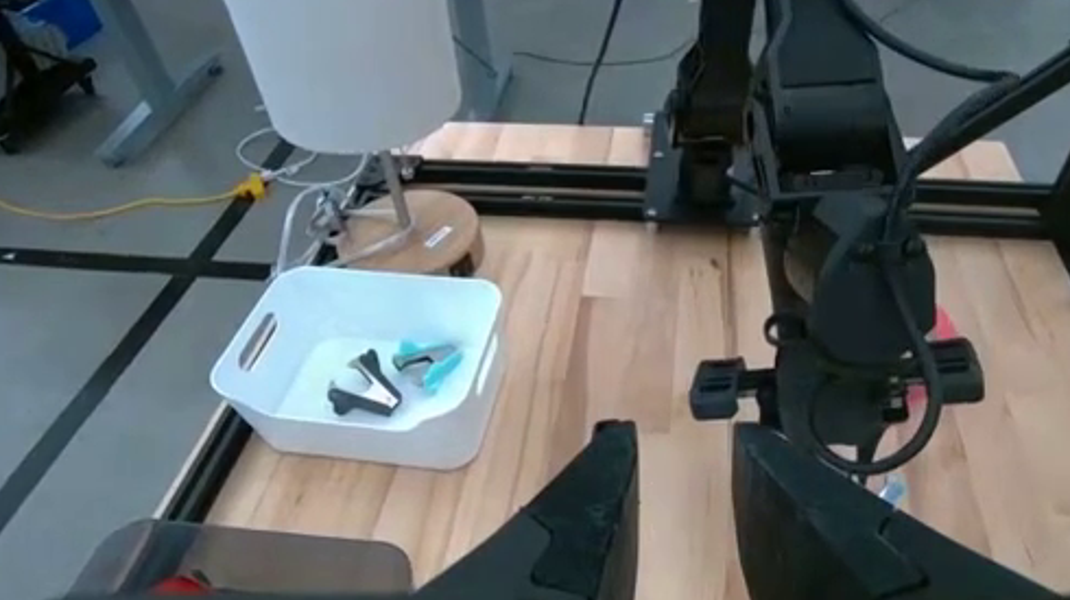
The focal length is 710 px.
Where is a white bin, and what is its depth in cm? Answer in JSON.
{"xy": [335, 310], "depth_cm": 60.9}
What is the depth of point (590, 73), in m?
2.735
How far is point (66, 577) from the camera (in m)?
1.372
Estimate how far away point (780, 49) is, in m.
0.384
